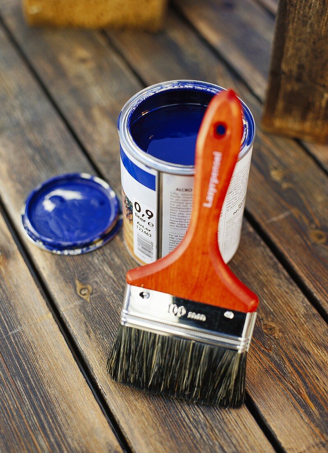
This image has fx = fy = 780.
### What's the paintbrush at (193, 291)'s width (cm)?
9.8 cm.

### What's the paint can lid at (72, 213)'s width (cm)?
8.9 cm.

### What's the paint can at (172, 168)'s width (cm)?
10.1 cm.

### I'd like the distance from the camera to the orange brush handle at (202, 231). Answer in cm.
56.6 cm.

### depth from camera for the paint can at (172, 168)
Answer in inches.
22.5 in.

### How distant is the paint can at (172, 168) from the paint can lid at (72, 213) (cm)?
16.4 cm.

